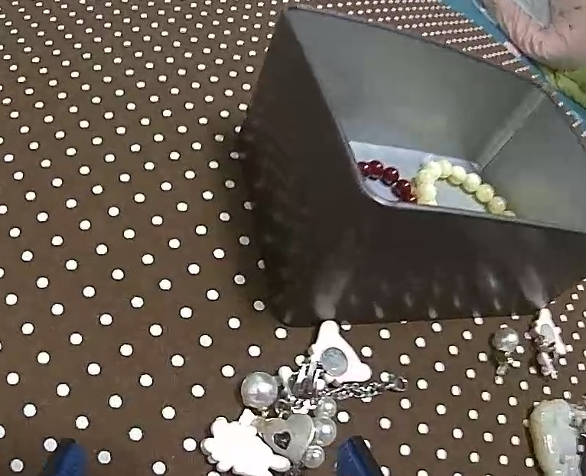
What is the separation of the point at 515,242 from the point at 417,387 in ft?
0.216

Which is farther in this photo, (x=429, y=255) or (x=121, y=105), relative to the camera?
(x=121, y=105)

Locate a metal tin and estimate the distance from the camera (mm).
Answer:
[405,272], 144 mm

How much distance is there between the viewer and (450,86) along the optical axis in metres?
0.208

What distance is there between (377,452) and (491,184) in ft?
0.555

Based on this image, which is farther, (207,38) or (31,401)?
(207,38)

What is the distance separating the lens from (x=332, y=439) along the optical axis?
13.9cm

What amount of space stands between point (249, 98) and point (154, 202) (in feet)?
0.277

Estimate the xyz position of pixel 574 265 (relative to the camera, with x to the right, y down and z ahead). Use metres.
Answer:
(0.116, 0.005, 0.171)

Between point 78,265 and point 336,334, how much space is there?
92mm

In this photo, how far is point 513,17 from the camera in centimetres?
133.3

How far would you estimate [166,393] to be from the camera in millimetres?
136

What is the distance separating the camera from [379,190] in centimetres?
21.7

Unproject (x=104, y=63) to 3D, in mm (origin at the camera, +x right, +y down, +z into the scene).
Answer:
(-90, -92, 216)

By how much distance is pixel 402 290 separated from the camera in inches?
6.10

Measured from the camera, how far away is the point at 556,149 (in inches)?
8.19

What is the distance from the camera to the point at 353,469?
0.331 ft

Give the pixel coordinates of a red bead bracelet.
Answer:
(382, 177)

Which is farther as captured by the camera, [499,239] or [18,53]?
[18,53]

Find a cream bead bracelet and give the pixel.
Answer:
(459,180)
